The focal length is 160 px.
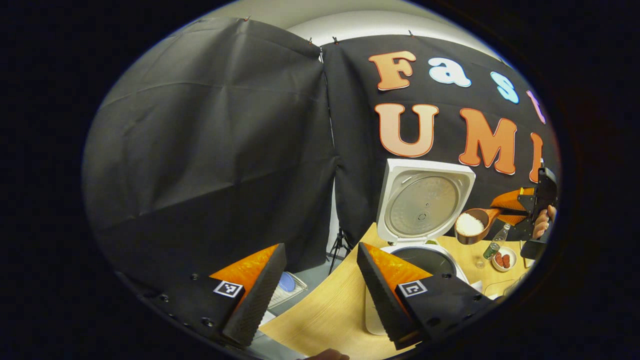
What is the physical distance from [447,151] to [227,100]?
0.954 m

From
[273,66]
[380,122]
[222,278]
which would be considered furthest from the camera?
[380,122]

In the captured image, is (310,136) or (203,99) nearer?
(203,99)

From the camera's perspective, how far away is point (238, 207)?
0.541 meters

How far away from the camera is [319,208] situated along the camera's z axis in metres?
1.001

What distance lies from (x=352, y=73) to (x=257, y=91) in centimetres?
66.1

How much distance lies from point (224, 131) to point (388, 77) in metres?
0.882

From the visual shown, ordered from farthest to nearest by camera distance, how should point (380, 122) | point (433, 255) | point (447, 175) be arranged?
point (380, 122), point (433, 255), point (447, 175)

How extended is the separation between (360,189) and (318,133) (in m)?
0.493

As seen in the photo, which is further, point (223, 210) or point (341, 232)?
point (341, 232)

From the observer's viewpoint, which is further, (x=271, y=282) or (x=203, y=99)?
(x=203, y=99)

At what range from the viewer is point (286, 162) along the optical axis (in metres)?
0.719

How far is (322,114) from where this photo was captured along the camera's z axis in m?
0.900

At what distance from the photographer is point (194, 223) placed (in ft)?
1.315

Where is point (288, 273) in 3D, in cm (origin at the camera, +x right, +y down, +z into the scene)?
(-22.1, 75.2, 97.0)

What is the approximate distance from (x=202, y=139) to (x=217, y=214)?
293 mm

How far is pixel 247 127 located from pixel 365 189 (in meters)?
0.809

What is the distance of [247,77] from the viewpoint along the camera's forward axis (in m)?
0.469

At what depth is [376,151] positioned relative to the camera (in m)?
0.872

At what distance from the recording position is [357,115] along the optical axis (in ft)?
2.869

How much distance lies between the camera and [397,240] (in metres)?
0.383

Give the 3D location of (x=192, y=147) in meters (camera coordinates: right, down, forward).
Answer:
(-0.396, -0.125, 0.374)

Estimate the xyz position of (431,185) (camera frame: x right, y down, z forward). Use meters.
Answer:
(0.252, 0.009, 0.297)
